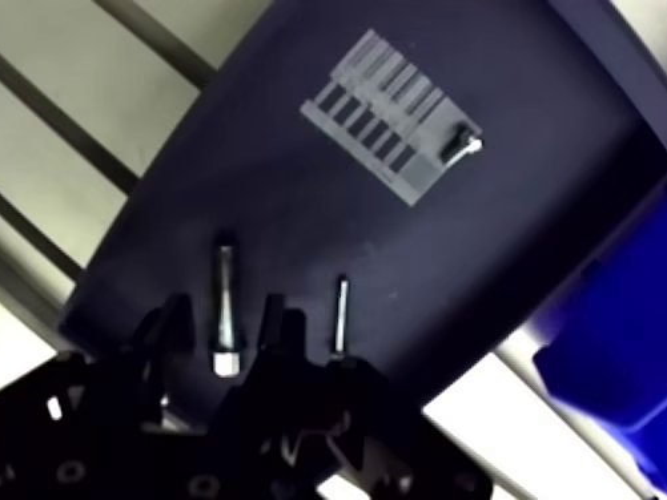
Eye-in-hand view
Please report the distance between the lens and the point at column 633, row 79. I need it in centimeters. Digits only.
13.1
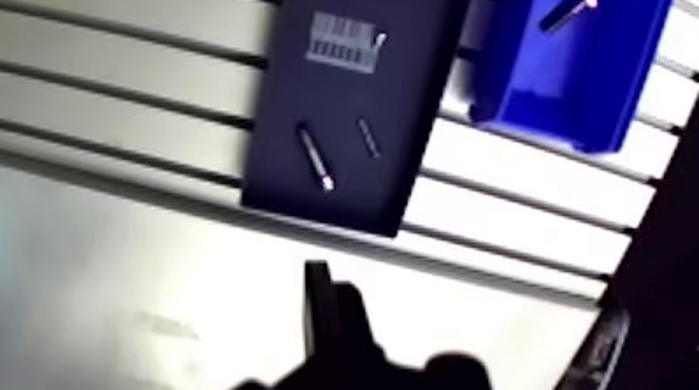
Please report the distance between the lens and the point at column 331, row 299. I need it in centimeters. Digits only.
14.5
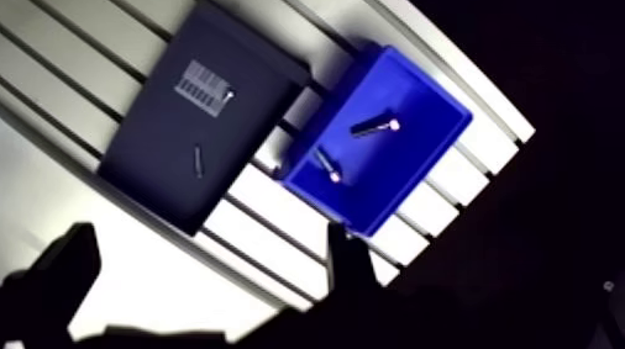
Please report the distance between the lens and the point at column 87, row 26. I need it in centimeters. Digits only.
41.8
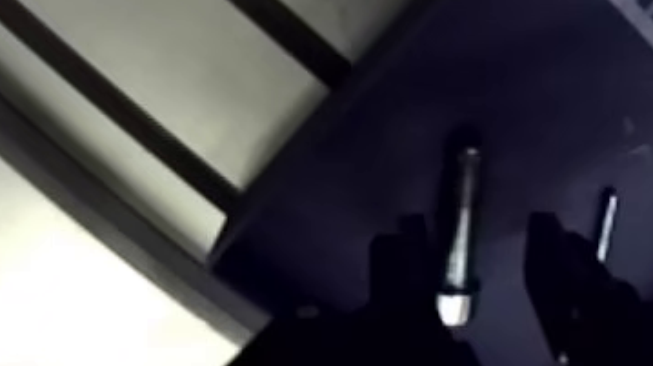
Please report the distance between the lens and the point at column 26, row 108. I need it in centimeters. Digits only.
19.7
